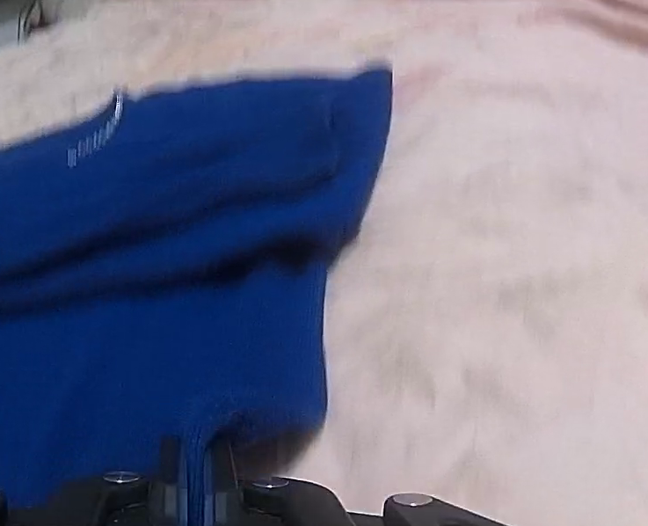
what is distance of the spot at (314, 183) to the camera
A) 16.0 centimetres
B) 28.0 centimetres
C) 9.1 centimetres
B
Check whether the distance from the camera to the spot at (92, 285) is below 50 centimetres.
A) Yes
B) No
A
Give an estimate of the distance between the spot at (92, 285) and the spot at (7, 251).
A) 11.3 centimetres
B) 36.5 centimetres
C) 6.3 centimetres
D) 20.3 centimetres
C
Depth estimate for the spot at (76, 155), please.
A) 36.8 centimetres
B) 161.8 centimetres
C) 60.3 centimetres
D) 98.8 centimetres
A
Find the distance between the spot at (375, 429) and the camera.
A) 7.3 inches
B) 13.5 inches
A
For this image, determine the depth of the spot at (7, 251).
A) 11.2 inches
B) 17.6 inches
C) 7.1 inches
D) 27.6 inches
A
